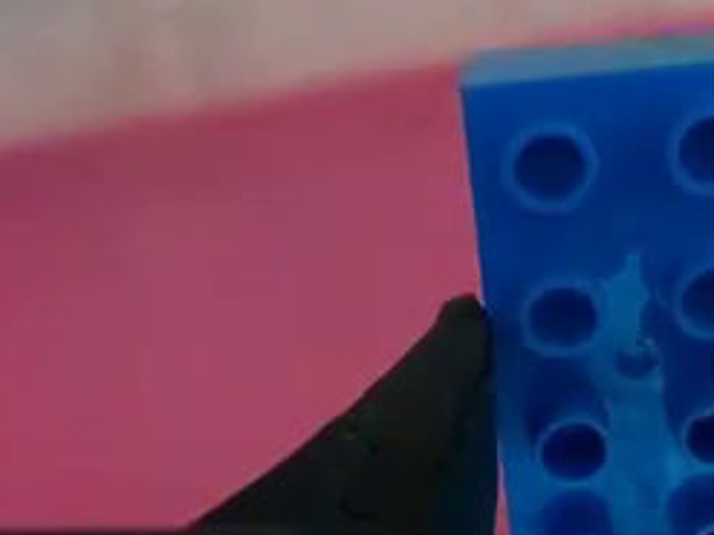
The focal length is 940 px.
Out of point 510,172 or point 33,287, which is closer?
point 510,172

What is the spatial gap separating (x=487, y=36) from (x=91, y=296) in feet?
0.424

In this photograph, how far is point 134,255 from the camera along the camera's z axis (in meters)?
0.269

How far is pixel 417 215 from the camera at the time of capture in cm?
26.1

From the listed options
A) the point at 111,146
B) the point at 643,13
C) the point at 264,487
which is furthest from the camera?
the point at 111,146

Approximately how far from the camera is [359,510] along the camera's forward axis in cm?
6.3

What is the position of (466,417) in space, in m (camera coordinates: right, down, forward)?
(0.010, 0.013, 0.081)

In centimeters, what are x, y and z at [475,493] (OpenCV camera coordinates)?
(1.1, 2.0, 8.6)

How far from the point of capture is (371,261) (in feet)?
0.873

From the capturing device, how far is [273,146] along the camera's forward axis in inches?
10.09

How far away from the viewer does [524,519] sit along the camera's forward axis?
104 millimetres

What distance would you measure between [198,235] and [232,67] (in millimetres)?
47

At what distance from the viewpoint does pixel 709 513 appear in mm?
97

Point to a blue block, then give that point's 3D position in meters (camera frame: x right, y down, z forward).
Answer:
[625,334], at (0.027, 0.007, 0.093)

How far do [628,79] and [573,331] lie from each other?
26 mm

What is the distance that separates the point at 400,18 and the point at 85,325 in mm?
121

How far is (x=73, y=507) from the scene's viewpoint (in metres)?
0.295

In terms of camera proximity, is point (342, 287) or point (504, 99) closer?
point (504, 99)
